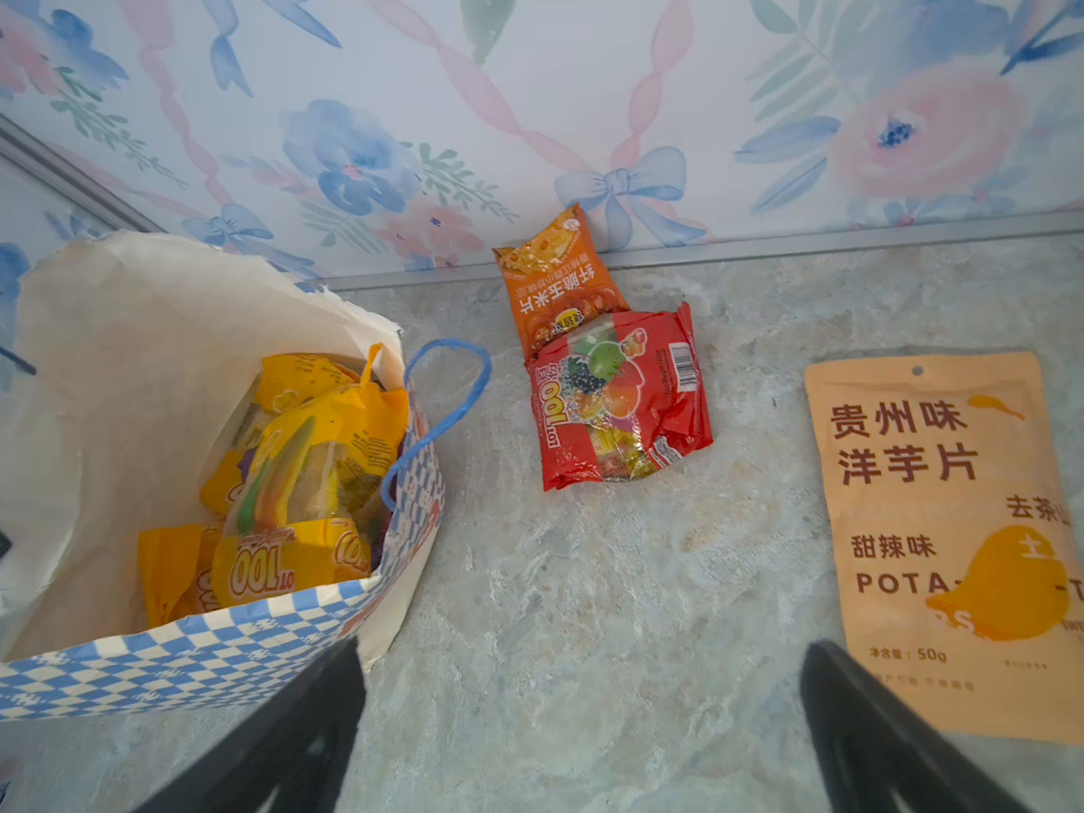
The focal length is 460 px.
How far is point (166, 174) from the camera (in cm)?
57.4
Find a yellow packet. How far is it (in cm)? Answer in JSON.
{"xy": [290, 546], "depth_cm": 29.9}
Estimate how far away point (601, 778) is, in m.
0.351
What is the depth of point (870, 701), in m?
0.074
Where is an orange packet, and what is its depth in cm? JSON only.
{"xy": [977, 624], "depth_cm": 29.6}
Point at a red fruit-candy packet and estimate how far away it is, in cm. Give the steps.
Position in the image: (620, 408)
Endpoints: (534, 409), (701, 385)
Apparent size = √((701 − 534)² + (409 − 385)²) = 169 px
True size ≈ 16.0 cm
Depth = focal length × true size ÷ apparent size = 460 × 16.0 ÷ 169 = 43.6 cm
